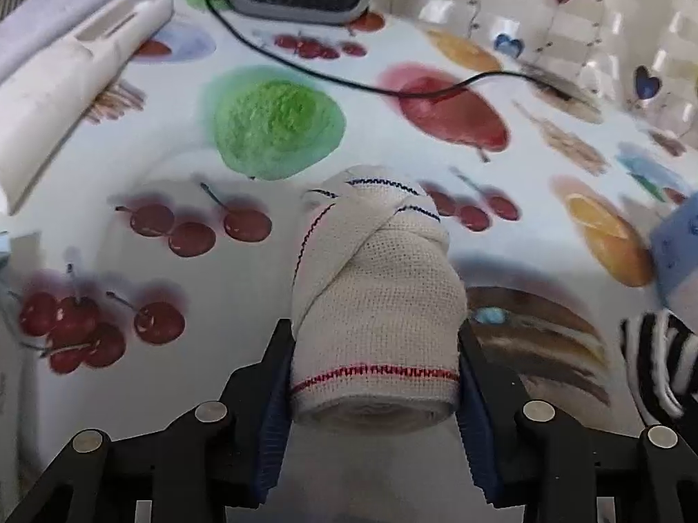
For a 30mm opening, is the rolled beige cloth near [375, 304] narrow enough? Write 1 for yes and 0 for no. 0
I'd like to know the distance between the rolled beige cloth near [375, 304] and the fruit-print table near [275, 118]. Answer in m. 0.16m
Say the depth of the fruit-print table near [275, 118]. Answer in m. 0.23m
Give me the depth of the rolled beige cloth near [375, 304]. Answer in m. 0.10m
